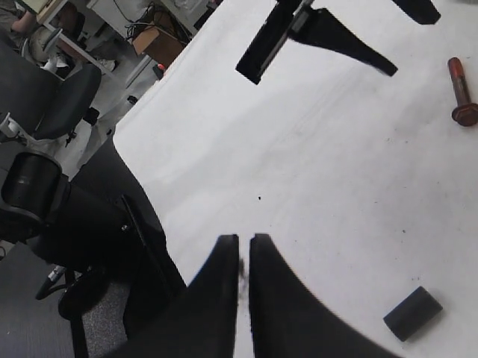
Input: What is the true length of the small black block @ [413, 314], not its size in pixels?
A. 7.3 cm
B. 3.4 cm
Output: B
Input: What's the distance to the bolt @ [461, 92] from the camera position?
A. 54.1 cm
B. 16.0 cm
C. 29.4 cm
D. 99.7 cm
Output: C
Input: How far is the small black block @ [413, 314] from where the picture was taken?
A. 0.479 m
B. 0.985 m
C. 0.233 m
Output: C
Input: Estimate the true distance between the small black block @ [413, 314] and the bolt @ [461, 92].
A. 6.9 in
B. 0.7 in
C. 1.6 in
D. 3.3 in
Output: A
